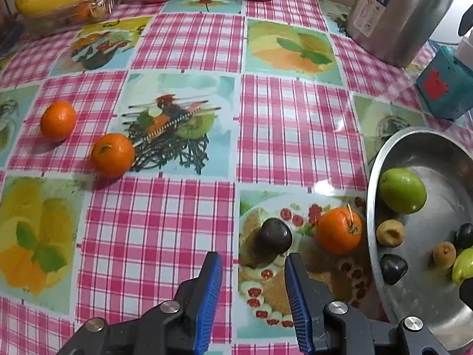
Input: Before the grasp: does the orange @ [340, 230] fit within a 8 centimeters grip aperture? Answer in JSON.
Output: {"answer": true}
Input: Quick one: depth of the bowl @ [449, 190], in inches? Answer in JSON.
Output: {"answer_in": 9.3}
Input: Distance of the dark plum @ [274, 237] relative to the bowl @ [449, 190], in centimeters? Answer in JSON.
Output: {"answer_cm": 23.3}
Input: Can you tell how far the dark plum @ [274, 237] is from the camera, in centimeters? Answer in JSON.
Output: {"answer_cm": 17.5}
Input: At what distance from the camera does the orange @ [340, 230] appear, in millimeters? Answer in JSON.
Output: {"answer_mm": 172}
